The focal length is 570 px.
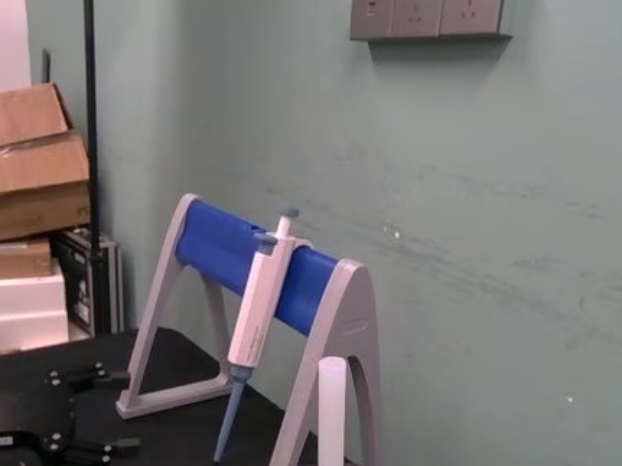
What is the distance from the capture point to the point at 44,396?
0.469m

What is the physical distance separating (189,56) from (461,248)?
0.834 meters

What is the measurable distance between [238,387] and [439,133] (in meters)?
0.490

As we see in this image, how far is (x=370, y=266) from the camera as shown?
94.4cm

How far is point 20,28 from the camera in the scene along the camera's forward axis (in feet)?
7.456

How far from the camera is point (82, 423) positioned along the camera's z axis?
0.649 meters

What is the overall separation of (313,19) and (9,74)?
1.794 m

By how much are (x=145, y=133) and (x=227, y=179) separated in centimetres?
42.6

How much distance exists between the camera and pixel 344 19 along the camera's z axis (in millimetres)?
948

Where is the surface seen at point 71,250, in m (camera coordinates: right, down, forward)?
(-0.752, 0.055, 1.758)

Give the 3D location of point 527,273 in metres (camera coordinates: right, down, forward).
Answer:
(0.276, 0.052, 0.732)

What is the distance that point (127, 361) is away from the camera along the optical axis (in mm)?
805

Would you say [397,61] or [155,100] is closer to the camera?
[397,61]

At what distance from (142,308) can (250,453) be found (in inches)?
44.67

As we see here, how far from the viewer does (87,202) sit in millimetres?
1807

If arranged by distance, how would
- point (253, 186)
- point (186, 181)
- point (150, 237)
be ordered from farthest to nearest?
1. point (150, 237)
2. point (186, 181)
3. point (253, 186)

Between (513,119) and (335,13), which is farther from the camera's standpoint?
(335,13)

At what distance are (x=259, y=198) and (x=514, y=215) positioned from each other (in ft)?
1.860

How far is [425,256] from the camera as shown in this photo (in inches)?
33.66

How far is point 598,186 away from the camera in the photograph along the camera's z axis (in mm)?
661

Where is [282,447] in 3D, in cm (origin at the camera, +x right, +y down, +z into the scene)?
(-2.4, 17.9, 45.9)

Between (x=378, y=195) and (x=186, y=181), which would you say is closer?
(x=378, y=195)

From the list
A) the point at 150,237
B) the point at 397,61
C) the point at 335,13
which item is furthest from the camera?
the point at 150,237
